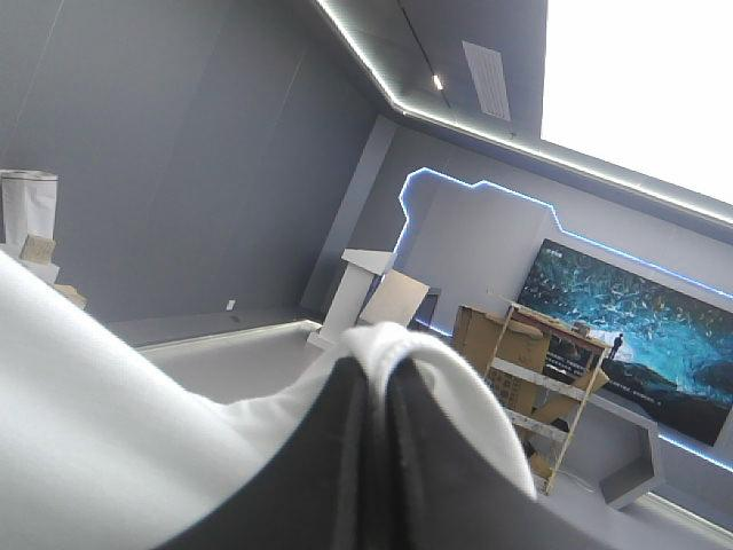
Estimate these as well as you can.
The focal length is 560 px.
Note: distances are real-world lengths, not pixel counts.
I'm wondering how far the spot at <664, 399> is from the spot at <682, 329>.
54 centimetres

Give the depth of the spot at <695, 419> relative to the camera.
419 centimetres

So how far away from us is the spot at <664, 399> in this picture?
428 centimetres

How far away does the spot at <419, 411> sit from the point where this was shot?
9 centimetres

The spot at <682, 329> — depth?
428 centimetres

Need depth of the spot at <623, 274> from the camera.
452 centimetres

Distance between the spot at <419, 411> and the spot at <695, 419> please
491 centimetres

